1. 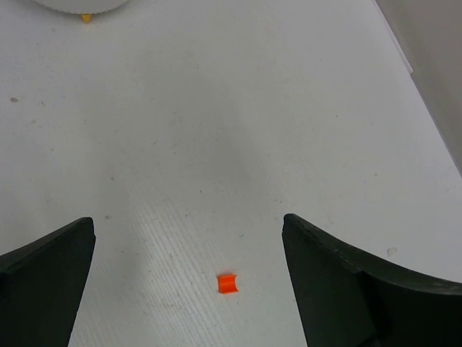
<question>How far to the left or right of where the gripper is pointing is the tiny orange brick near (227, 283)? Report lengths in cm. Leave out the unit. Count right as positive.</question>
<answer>3.1</answer>
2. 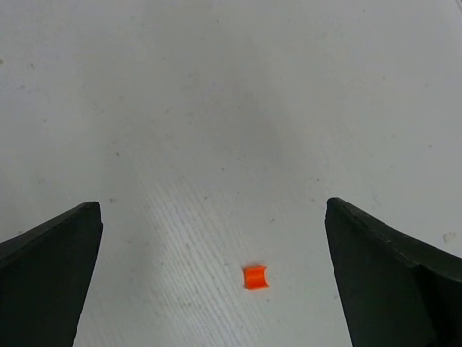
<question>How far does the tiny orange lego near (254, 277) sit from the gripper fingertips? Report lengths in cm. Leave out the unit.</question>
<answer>17.4</answer>
